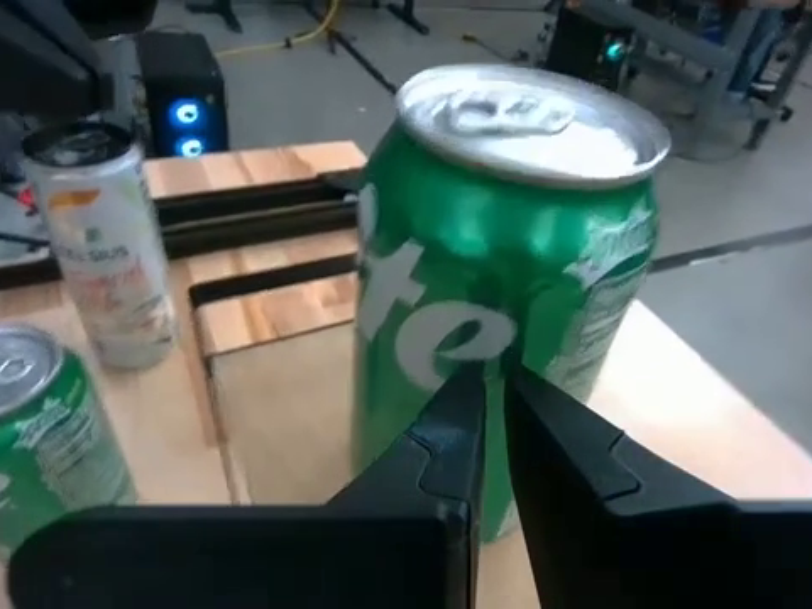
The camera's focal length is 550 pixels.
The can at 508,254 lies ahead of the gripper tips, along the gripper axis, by 0.015 m.
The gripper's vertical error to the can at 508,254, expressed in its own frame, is 0.025 m up.
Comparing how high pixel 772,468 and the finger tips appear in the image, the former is lower.
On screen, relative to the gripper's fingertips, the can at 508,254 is higher.
